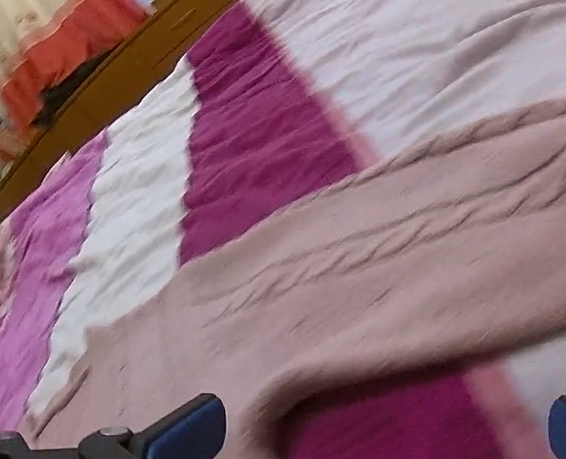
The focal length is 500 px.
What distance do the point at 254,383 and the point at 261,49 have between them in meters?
0.748

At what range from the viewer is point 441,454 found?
15.2cm

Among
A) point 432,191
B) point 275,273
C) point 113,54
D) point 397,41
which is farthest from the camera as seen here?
point 113,54

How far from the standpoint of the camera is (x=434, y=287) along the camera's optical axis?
0.661 feet

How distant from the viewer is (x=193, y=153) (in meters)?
0.700

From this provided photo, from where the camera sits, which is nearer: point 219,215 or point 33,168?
point 219,215

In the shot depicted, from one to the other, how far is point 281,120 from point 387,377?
37.9 cm

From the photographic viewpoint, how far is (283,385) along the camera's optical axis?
0.675 ft

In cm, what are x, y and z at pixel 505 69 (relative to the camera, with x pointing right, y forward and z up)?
(13.4, 28.5, 10.4)

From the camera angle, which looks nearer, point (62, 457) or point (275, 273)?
point (62, 457)

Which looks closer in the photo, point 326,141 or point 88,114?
point 326,141

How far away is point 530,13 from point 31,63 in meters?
2.713

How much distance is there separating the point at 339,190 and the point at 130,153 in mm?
784

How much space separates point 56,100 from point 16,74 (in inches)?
14.11

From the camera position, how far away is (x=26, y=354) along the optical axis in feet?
2.352

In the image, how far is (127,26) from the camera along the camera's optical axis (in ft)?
7.974

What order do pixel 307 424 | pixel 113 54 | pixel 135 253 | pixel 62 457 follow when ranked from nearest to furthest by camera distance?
pixel 62 457
pixel 307 424
pixel 135 253
pixel 113 54

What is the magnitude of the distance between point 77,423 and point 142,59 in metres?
2.246

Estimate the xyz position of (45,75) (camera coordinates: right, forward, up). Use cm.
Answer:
(-128.4, 240.7, 82.4)

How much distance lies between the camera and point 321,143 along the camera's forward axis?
0.383 metres

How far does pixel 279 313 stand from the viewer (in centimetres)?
26.9

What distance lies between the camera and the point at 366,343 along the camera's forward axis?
194mm

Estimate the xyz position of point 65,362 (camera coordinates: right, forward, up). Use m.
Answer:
(-0.250, 0.522, -0.140)
